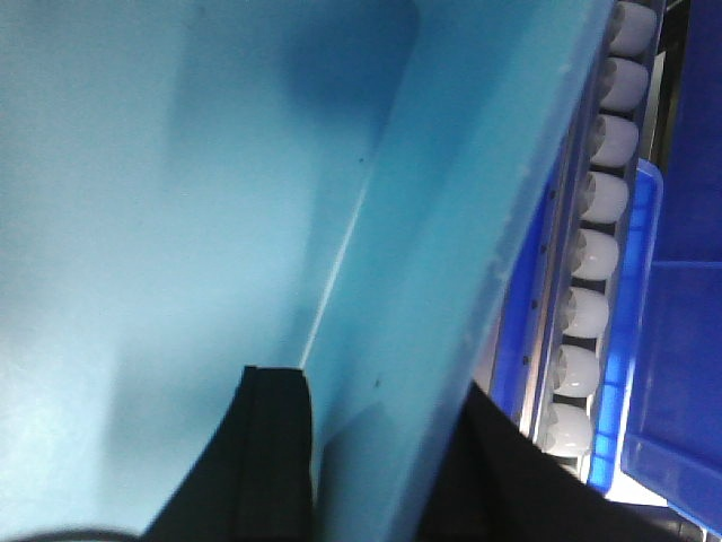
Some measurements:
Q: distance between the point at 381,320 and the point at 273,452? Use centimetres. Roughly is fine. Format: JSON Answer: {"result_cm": 5}
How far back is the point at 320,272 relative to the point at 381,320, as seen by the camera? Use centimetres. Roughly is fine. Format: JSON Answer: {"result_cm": 6}
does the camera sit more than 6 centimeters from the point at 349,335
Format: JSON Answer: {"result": true}
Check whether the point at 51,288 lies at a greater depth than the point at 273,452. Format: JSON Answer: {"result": true}
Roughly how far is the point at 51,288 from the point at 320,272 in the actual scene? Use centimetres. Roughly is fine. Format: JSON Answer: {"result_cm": 8}
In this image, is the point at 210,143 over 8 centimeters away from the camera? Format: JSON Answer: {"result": true}
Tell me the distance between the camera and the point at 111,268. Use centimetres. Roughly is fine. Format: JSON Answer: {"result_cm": 17}
